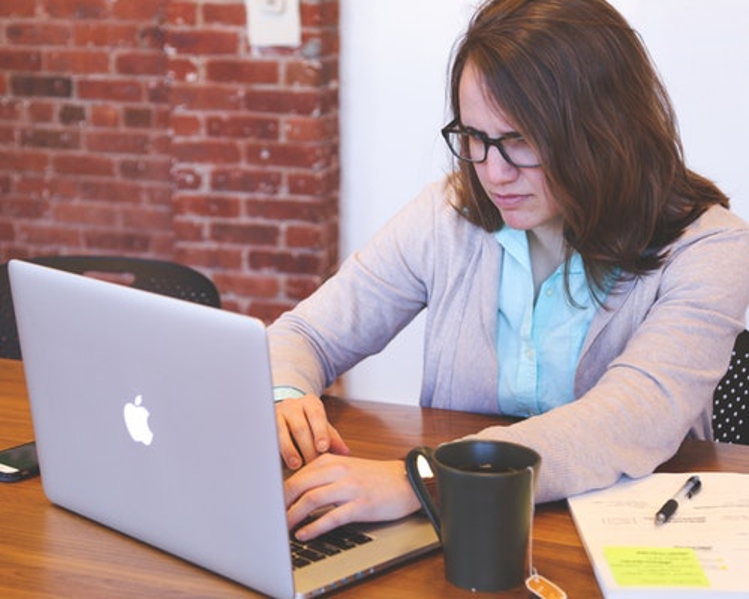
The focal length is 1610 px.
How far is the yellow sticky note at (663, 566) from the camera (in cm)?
159.1
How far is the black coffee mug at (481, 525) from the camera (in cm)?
156.7
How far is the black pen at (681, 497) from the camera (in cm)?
175.0
